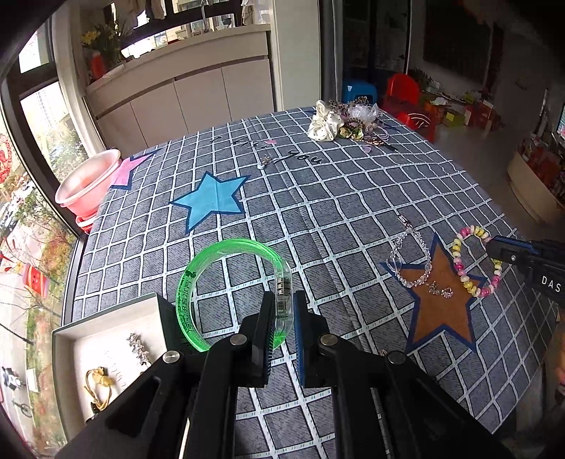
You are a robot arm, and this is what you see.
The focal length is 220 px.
distance from camera to point column 142, row 140, in millimeters?
Answer: 1051 mm.
farther from camera: point column 223, row 180 or point column 269, row 77?
Answer: Point column 269, row 77.
Point column 224, row 70 farther than point column 230, row 146 by, in millimeters?
Answer: 529 mm.
What's the additional depth of point column 222, row 90 compared with point column 279, row 240, in millimeters?
Answer: 772 mm.
